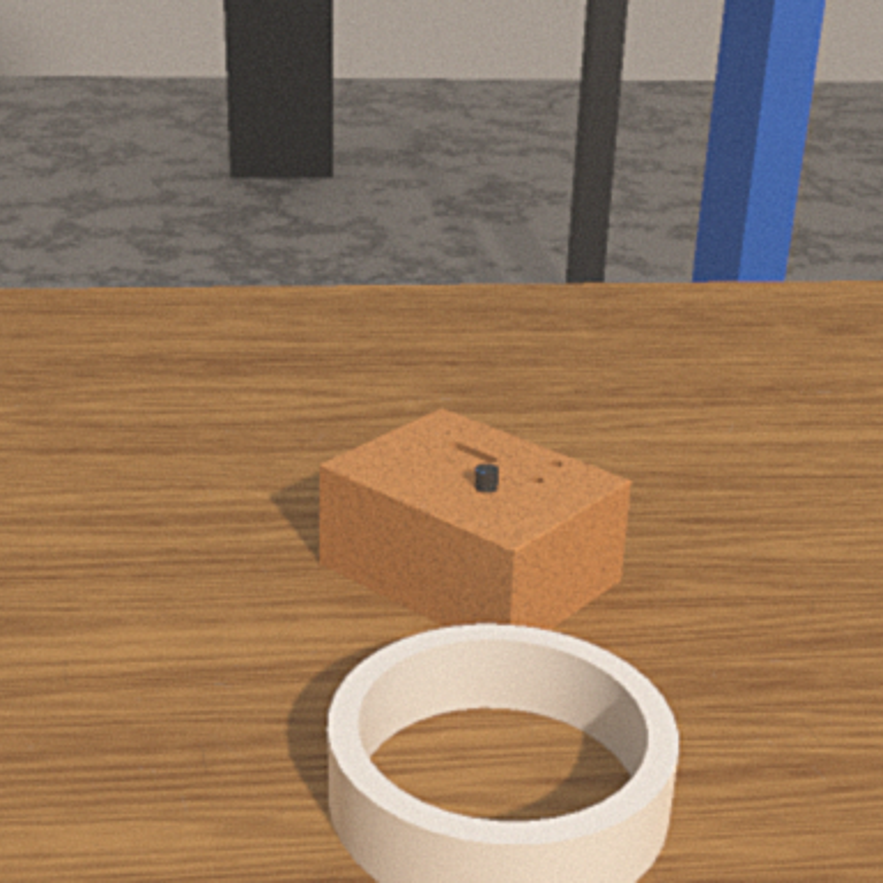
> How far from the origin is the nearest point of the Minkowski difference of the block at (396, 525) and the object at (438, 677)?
about 0.018 m
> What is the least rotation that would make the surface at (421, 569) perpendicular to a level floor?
about 0 deg
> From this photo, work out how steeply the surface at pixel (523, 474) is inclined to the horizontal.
about 1 deg
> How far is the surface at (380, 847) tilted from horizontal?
about 90 deg
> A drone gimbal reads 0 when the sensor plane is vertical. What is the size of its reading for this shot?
about 26 deg
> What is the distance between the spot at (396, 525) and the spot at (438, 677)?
about 0.063 m
